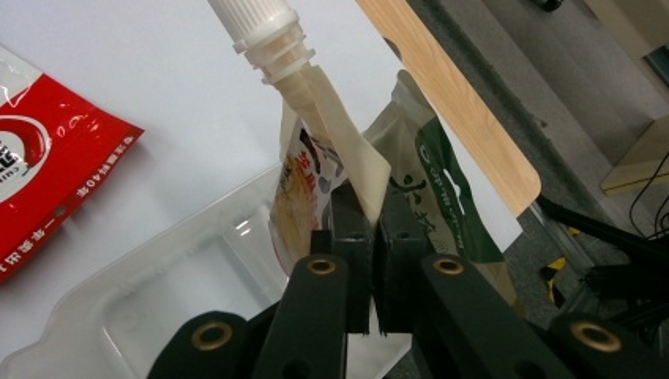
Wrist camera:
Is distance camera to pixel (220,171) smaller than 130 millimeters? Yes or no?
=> No.
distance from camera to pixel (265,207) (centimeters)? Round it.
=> 29 centimeters.
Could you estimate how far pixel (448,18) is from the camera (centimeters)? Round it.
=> 132 centimeters.
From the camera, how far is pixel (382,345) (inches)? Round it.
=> 11 inches.
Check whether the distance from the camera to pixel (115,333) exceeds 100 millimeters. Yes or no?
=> Yes.
